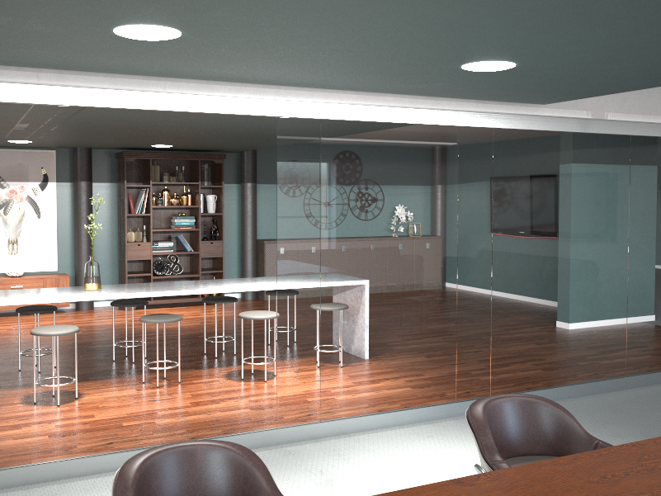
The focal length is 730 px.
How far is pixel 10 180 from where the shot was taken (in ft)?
28.9

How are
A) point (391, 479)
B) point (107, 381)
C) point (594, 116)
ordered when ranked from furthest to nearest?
point (107, 381), point (594, 116), point (391, 479)

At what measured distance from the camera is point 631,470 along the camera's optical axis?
6.46 feet

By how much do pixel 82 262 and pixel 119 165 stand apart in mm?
1316

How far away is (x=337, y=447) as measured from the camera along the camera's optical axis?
419cm

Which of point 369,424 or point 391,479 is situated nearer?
point 391,479

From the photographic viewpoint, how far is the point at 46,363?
621 centimetres

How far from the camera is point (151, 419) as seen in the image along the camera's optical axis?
15.4ft

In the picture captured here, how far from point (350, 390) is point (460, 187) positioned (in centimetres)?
147

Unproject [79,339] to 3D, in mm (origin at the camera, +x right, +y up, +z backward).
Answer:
(-2503, -913, -7256)

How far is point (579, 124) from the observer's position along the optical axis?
515cm

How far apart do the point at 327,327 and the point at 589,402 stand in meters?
2.08

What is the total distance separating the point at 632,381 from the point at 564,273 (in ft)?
3.53

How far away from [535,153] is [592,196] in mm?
605

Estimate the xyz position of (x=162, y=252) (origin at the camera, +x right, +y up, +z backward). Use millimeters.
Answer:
(-2151, -53, -9341)

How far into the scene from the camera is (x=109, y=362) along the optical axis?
626 cm

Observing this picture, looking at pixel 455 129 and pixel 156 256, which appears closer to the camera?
pixel 455 129

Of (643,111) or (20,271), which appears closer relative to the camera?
(643,111)

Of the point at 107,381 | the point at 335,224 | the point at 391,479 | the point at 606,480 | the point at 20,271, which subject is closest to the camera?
the point at 606,480

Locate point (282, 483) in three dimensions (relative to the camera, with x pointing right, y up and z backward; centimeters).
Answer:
(-24, -117, -367)

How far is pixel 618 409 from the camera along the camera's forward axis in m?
5.00

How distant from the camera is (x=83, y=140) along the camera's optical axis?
786 cm

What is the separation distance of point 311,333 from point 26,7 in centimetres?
252
